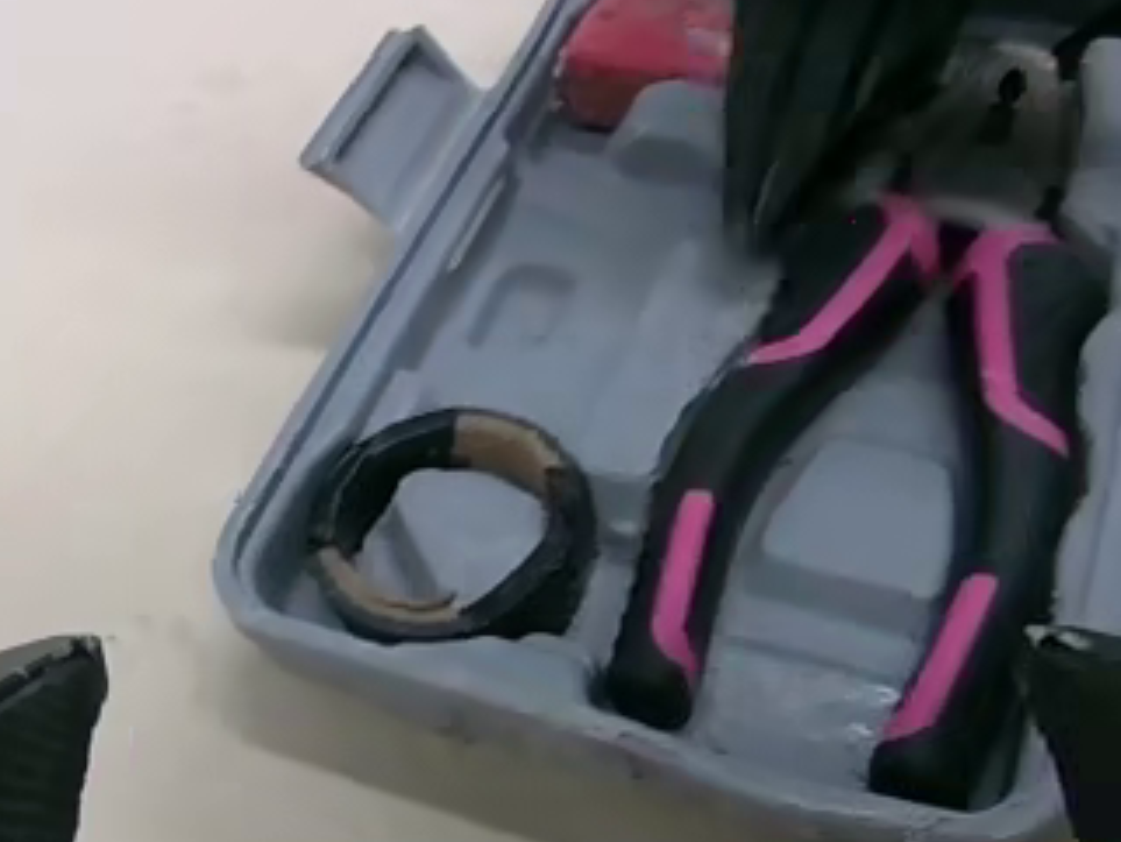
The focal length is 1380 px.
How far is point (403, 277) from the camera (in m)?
0.243
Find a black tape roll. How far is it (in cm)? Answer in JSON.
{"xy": [459, 438], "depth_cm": 22.5}
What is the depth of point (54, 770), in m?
0.092
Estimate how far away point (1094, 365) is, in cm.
20.8
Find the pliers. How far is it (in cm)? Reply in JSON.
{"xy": [965, 225], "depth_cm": 22.8}
